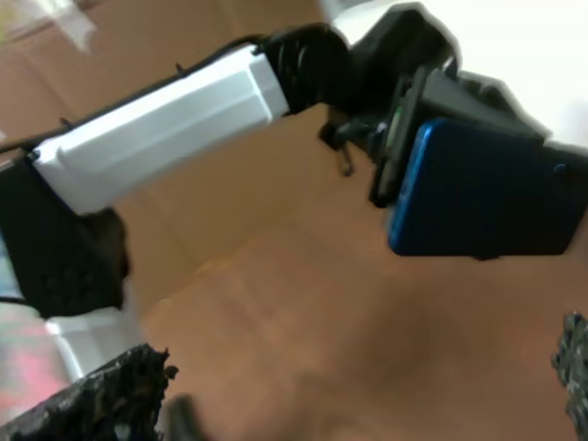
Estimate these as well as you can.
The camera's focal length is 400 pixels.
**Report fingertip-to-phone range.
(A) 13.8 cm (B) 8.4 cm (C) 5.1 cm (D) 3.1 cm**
A

